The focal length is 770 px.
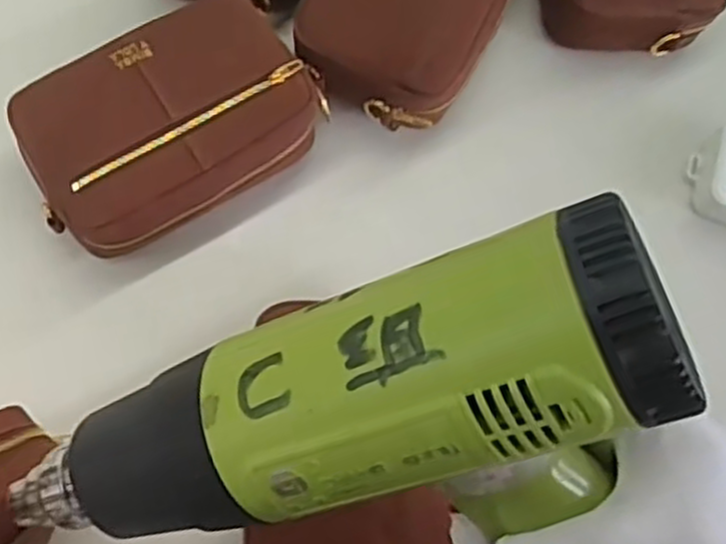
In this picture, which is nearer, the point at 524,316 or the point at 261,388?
the point at 524,316

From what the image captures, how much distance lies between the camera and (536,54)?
1.966 feet

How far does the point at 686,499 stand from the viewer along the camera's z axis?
0.279 meters

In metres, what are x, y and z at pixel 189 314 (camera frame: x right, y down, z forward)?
(-0.122, 0.029, 0.537)

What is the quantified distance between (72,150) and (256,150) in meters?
0.119

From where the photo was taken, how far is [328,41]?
526mm

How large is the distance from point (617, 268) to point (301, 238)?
1.158 ft

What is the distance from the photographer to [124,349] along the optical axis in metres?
0.536

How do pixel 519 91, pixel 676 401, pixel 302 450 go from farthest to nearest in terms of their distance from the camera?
pixel 519 91 → pixel 302 450 → pixel 676 401

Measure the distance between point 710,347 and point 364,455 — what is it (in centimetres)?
42.3

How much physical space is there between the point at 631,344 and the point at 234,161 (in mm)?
338

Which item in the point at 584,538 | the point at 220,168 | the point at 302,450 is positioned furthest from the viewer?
the point at 220,168

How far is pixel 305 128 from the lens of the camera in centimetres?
52.5

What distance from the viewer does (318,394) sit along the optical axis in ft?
0.812

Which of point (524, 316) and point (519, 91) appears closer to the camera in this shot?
point (524, 316)

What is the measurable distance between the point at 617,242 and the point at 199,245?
0.367 meters

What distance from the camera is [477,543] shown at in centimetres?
30.5

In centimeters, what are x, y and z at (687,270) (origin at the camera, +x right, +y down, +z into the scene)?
(23.2, -0.1, 58.4)

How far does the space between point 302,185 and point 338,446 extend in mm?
328

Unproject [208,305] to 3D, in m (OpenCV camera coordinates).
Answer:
(-0.109, 0.023, 0.539)

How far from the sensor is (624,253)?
0.711 ft

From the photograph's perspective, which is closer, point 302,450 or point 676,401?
point 676,401

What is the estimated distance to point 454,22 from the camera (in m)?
0.534
